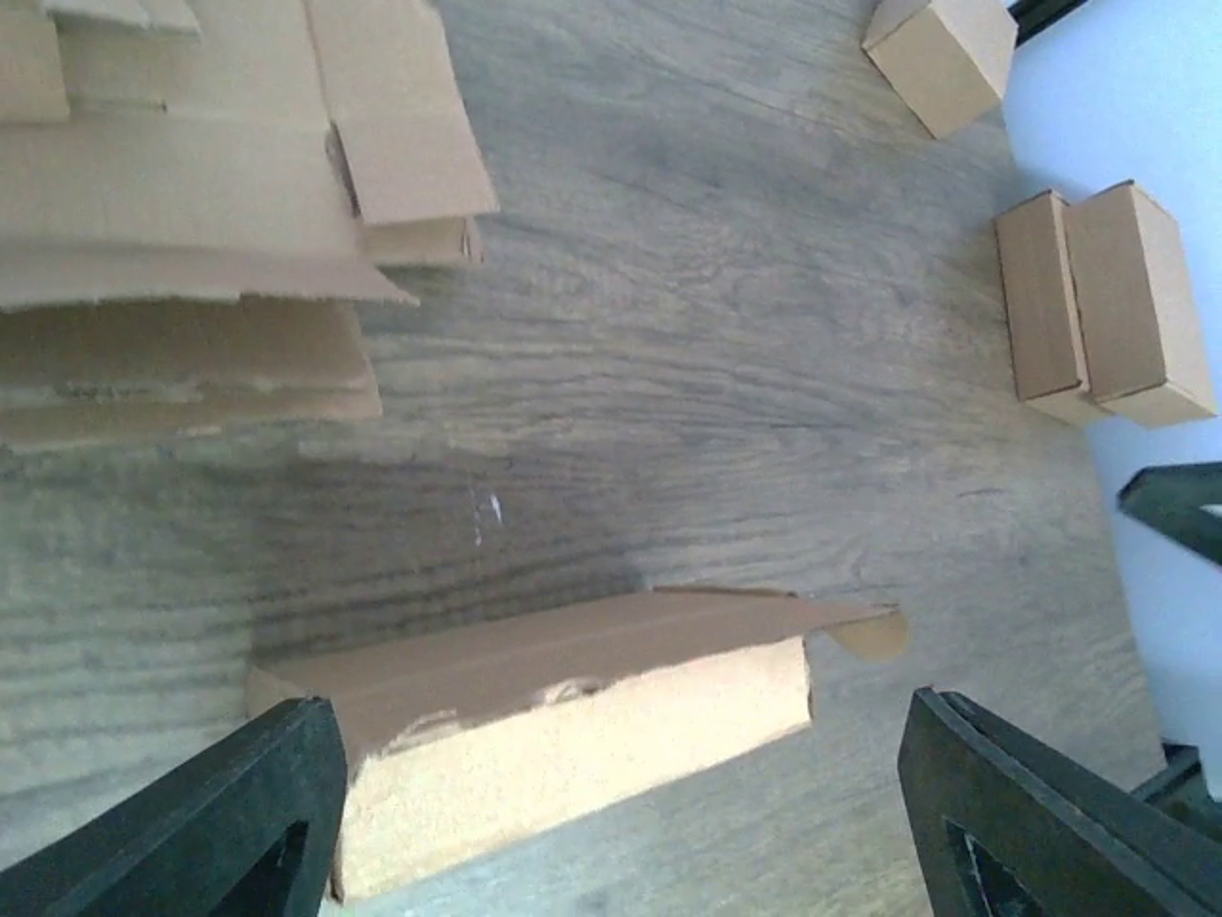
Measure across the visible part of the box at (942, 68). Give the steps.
True size: about 10.7 cm
Endpoints: (881, 68), (1009, 68)
Size in the image = 1009 - 881 = 128 px
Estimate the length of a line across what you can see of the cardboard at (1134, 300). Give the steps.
True size: about 20.0 cm
Endpoints: (1111, 187), (1160, 424)
Size in the image = sqrt((1160 - 1111)^2 + (424 - 187)^2) = 242 px
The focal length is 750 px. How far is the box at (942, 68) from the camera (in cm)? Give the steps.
Depth = focal length * true size / size in the image = 750 * 10.7 / 128 = 62.7 cm
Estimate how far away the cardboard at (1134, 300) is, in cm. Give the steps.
Depth = focal length * true size / size in the image = 750 * 20.0 / 242 = 62.0 cm
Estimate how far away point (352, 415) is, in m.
0.286
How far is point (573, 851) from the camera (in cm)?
31.6
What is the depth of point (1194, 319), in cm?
61.7
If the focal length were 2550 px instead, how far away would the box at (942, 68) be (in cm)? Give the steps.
Depth = focal length * true size / size in the image = 2550 * 10.7 / 128 = 213.2 cm
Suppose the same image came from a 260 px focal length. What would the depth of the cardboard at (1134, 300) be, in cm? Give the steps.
Depth = focal length * true size / size in the image = 260 * 20.0 / 242 = 21.5 cm
